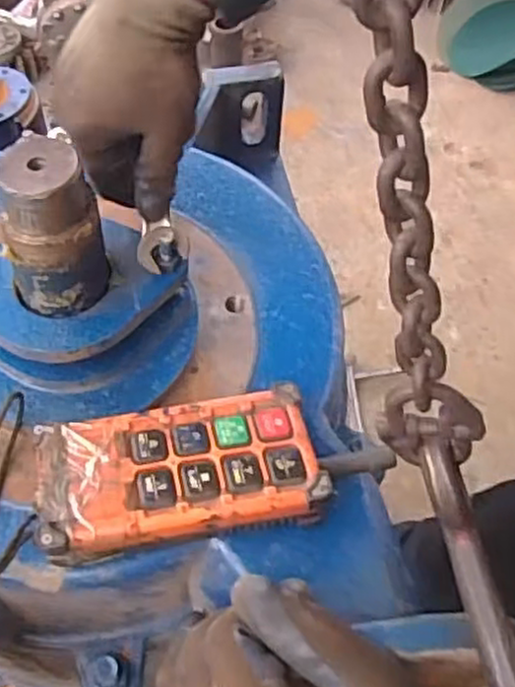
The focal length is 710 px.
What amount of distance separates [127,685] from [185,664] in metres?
0.128

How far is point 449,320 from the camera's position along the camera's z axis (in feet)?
5.474

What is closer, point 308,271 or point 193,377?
point 193,377

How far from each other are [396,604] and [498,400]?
3.951 feet

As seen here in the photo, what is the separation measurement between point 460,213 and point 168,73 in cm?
155.7

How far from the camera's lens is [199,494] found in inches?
15.95

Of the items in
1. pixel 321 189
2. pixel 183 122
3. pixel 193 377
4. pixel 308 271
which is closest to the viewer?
pixel 183 122

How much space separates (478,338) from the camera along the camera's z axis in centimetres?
164.7

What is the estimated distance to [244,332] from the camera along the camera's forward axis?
0.511m

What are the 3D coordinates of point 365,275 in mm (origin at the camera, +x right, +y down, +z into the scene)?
(241, -174, 1716)

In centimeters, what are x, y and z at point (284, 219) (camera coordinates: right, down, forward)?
(1.9, -10.4, 57.2)

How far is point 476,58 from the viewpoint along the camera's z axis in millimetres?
2059

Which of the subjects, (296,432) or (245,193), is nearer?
(296,432)

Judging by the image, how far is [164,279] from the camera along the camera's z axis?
459mm

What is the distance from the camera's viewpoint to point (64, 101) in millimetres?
407

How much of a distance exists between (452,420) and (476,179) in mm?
1678

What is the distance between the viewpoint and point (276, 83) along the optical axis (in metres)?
0.670

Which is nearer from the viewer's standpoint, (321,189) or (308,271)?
(308,271)

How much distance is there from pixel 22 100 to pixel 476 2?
1449 millimetres

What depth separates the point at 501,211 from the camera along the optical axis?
1.822 m

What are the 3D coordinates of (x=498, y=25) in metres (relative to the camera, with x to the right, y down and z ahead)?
(0.689, -0.939, 2.085)

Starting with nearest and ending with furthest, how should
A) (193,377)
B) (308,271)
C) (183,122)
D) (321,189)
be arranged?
(183,122) → (193,377) → (308,271) → (321,189)

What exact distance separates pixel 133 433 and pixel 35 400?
3.20 inches
